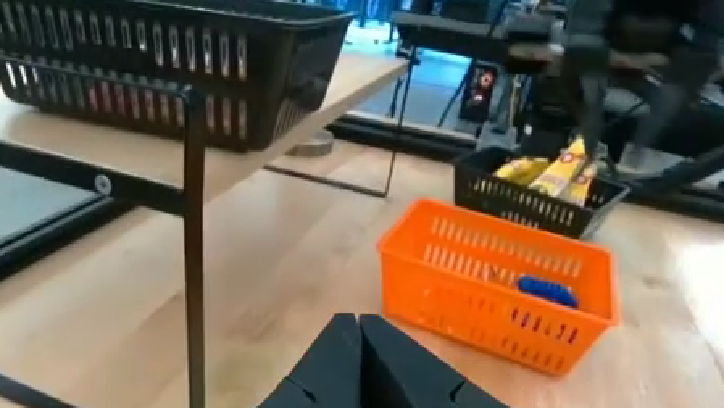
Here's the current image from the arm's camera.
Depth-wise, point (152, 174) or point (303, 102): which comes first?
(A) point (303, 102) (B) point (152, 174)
B
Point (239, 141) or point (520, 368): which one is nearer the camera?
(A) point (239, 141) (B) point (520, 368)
A
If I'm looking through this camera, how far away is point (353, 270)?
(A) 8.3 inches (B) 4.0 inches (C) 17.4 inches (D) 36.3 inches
C
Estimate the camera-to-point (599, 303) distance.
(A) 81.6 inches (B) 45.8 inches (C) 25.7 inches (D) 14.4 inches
D
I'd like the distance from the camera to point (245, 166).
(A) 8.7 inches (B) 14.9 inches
A
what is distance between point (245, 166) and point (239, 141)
0.5 inches
